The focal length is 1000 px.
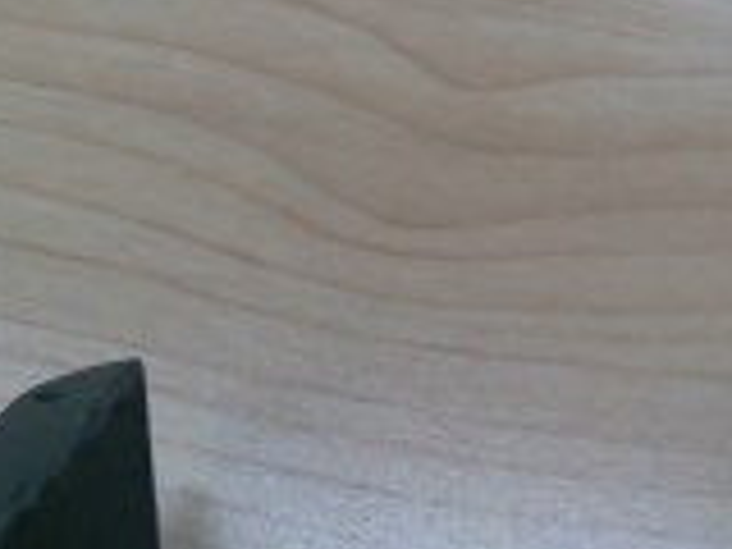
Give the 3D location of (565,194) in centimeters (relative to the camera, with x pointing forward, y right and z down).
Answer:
(12.9, 2.6, -1.0)

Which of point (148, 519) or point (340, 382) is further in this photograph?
point (340, 382)

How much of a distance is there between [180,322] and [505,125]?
51 millimetres

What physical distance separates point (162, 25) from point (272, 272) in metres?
0.047

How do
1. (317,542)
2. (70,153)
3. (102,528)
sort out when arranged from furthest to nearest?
(70,153) → (317,542) → (102,528)

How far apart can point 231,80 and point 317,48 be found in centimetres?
1.3

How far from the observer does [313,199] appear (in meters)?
0.130

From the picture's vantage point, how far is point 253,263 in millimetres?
126

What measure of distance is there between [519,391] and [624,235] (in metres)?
0.026

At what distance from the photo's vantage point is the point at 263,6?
151mm

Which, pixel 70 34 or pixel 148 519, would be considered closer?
pixel 148 519

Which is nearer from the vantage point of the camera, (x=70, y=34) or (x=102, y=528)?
(x=102, y=528)

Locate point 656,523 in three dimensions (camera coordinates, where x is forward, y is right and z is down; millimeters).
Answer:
(104, 32, 27)

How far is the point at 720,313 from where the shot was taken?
0.118m

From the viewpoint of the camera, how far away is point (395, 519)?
10.6 centimetres

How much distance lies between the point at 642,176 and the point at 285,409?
56mm

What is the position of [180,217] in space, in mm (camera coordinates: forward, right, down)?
(130, -23, -7)

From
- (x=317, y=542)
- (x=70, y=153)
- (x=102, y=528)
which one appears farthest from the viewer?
(x=70, y=153)

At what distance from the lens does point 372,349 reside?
118mm

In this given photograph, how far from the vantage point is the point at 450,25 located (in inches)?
5.77

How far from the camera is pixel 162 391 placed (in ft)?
0.383

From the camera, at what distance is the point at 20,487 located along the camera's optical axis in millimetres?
70
